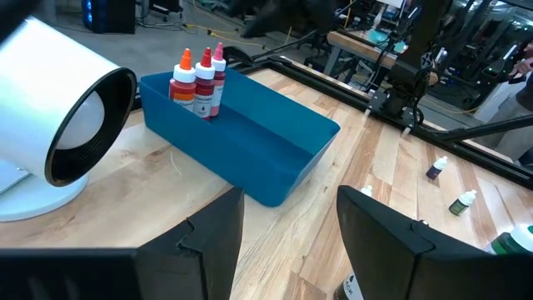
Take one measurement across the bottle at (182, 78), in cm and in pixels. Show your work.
Actual size ≈ 2.7 cm
Endpoints: (173, 77), (194, 80)
Size in pixels = √((194 - 173)² + (80 - 77)²) = 21 px
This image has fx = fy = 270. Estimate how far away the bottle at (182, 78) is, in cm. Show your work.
Distance = focal length · actual size / size in pixels = 270 · 2.7 / 21 = 34.7 cm
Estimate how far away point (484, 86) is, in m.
3.029
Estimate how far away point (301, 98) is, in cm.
67.3
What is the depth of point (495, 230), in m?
0.442
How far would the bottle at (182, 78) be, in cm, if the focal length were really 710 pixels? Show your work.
Distance = focal length · actual size / size in pixels = 710 · 2.7 / 21 = 91.3 cm
